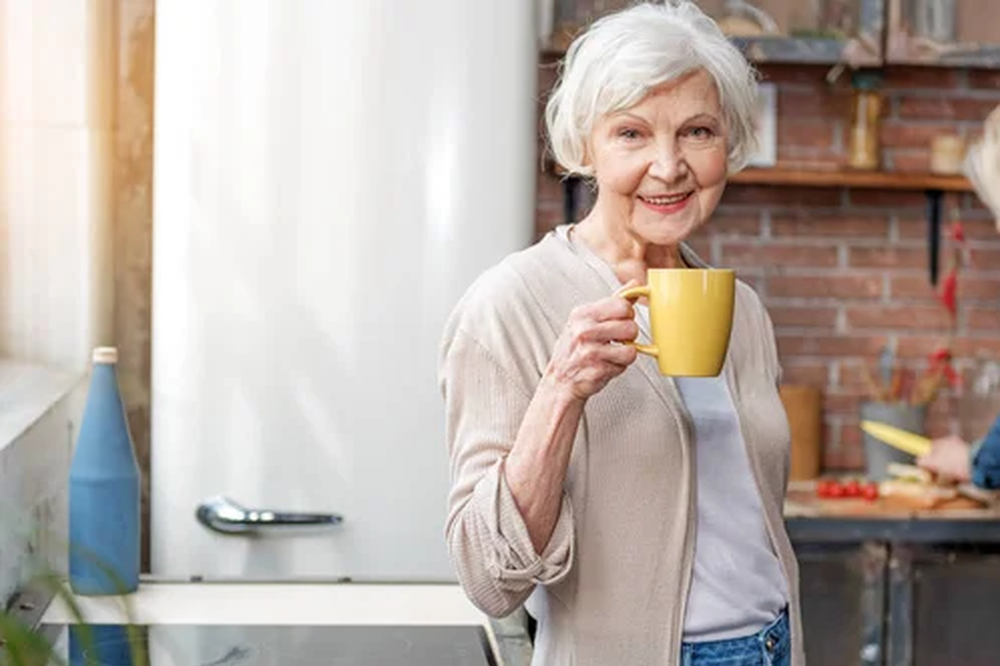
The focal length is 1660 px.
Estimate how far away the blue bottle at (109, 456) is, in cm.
183.5
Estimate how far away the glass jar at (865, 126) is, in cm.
358.0
